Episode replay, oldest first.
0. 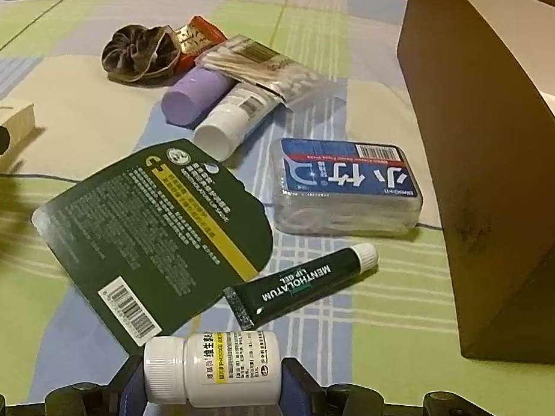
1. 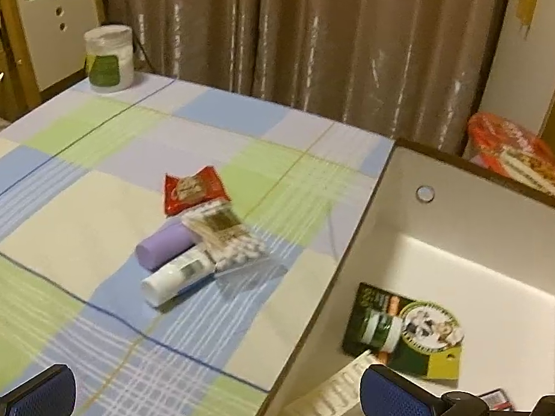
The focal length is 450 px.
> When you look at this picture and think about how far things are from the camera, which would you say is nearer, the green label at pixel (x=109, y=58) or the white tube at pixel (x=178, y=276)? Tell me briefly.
The white tube is closer to the camera.
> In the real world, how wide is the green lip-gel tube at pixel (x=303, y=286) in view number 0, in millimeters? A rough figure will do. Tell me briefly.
That'd be about 20 mm.
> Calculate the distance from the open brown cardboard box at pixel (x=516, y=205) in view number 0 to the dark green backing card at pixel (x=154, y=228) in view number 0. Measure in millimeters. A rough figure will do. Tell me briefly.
Roughly 171 mm.
